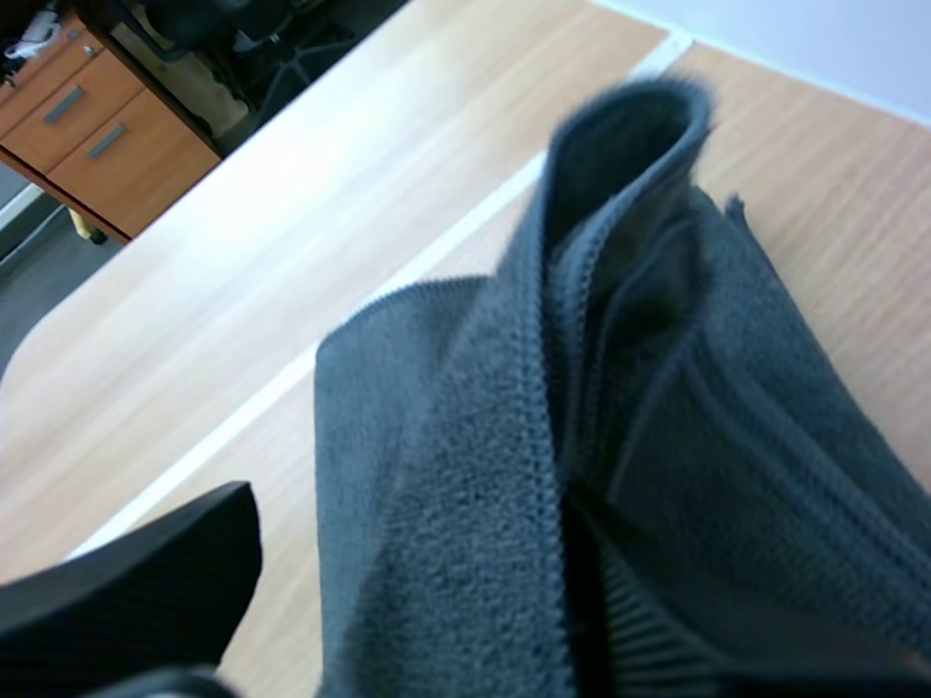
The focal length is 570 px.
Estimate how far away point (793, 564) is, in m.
0.140
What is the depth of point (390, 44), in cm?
38.5
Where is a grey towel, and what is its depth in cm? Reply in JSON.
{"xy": [634, 356], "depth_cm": 17.5}
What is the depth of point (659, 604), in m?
0.069
